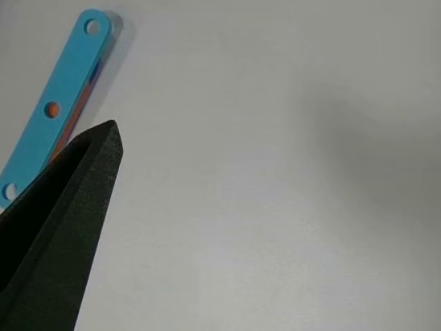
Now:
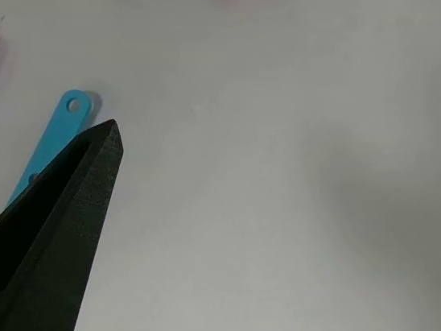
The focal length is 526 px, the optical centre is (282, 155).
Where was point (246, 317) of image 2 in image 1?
[279, 266]
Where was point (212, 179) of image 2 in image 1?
[244, 116]
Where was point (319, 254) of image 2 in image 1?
[361, 202]
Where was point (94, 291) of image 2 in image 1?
[116, 230]
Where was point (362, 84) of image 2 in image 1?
[419, 14]
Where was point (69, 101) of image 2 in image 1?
[87, 22]
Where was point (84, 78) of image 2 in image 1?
out of view
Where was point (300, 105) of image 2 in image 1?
[346, 36]
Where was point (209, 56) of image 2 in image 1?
out of view
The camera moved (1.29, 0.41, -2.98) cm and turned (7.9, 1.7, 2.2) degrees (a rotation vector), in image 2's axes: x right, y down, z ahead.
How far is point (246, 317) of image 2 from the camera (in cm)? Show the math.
Same point in image 1: (279, 266)
Lens distortion: small
Corrected for the turn = (279, 266) rotated by (-7.9, -1.7, -2.2) degrees = (269, 345)
Disparity in y = 345 − 317 = 28 px
Pixels from centre = 345 − 155 = 190 px
Depth = (focal length × move down − pixels from centre × move ahead) / disparity = (526 × 0.41 − 190 × (-2.98)) / 28 = (215.66 − (-566.2)) / 28 = 781.86 / 28 = 27.9 cm
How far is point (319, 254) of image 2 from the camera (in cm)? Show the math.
Same point in image 1: (361, 202)
Lens distortion: small
Corrected for the turn = (361, 202) rotated by (-7.9, -1.7, -2.2) degrees = (350, 273)
Disparity in x = 350 − 319 = 31 px
Pixels from centre = 350 − 282 = 68 px
Depth = (focal length × move right − pixels from centre × move ahead) / disparity = (526 × 1.29 − 68 × (-2.98)) / 31 = (678.54 − (-202.64)) / 31 = 881.18 / 31 = 28.4 cm
